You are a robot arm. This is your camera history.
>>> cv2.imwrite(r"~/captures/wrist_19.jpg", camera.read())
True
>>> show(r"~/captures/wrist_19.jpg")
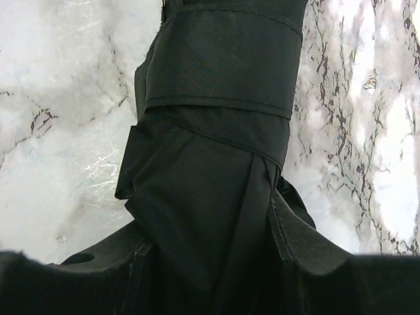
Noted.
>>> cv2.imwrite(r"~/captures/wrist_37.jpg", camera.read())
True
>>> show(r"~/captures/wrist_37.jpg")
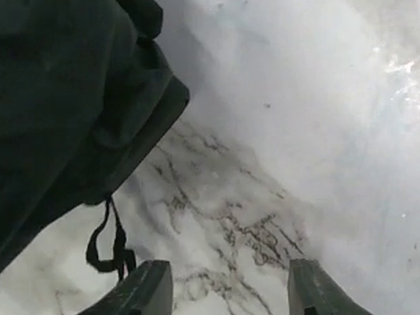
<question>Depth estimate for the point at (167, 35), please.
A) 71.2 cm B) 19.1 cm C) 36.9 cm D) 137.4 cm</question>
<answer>B</answer>
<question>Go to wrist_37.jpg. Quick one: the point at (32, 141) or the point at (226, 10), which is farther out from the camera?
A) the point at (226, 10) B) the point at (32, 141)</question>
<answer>A</answer>
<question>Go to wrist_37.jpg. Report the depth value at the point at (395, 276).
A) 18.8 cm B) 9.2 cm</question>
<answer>A</answer>
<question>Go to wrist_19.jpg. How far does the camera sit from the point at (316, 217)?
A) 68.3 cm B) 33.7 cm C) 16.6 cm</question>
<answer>C</answer>
